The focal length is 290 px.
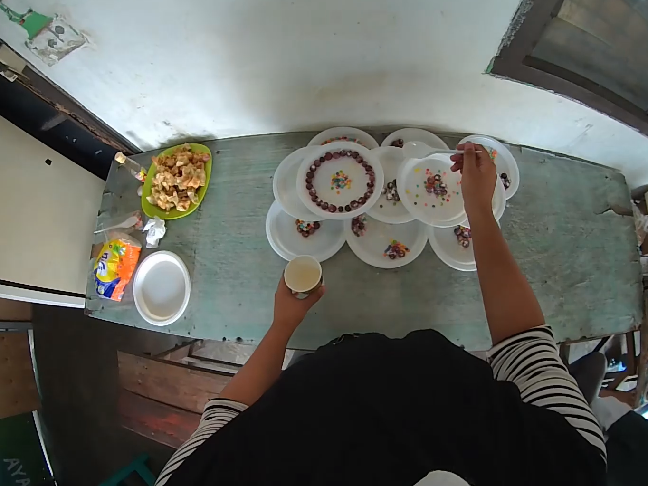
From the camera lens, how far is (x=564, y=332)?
605 mm

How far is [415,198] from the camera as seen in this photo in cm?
68.5

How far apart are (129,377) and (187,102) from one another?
41.84 inches

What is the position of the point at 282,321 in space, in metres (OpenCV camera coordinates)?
(-0.080, 0.152, 0.549)

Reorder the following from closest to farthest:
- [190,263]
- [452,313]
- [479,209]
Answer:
[479,209] < [452,313] < [190,263]

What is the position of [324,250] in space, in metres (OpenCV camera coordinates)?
(0.001, 0.018, 0.709)

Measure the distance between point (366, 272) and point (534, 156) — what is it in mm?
678

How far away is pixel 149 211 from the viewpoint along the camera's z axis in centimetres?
77.4

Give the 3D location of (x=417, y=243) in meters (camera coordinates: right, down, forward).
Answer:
(0.231, 0.000, 0.697)

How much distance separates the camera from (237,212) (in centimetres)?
77.6

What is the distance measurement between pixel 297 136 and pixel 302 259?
0.427 meters

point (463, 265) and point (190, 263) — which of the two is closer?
point (463, 265)

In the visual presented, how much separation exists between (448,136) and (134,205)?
104.1 centimetres

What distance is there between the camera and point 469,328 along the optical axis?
2.120 feet

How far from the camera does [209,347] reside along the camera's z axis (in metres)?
1.441

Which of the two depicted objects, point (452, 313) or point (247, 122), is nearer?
point (452, 313)

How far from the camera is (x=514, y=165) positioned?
2.352 feet

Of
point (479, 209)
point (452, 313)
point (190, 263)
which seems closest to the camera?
point (479, 209)

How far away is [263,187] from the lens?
2.570 feet

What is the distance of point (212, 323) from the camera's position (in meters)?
0.708

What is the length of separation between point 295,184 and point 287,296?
290 millimetres

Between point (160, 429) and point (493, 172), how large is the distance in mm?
1303

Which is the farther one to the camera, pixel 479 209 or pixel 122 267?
pixel 122 267
